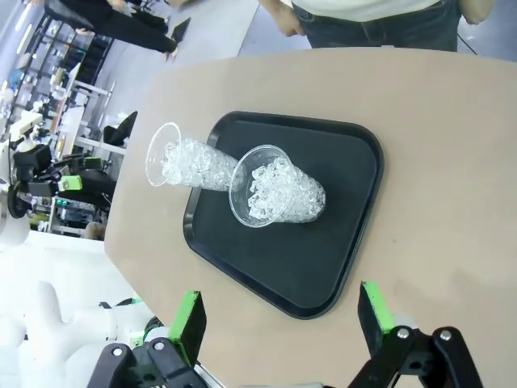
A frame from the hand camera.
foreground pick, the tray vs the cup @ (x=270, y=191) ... the cup
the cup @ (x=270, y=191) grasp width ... 0.105 meters
